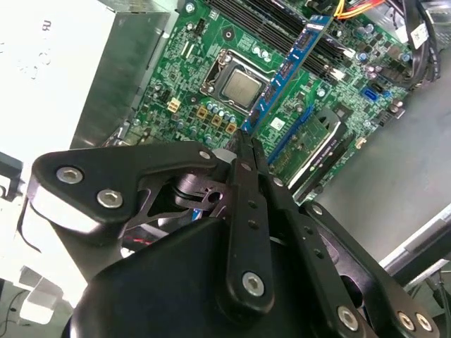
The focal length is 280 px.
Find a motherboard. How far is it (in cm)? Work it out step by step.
Location: (227, 46)
Opposite edges: (162, 53), (383, 125)
Span in pixels = √((383 - 162)² + (125 - 53)²) = 232 px
True span ≈ 25.0 cm
Depth = focal length × true span / span in pixels = 280 × 25.0 / 232 = 30.2 cm
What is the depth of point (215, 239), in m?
0.083
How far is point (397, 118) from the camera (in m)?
0.293
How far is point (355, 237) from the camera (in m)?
0.274
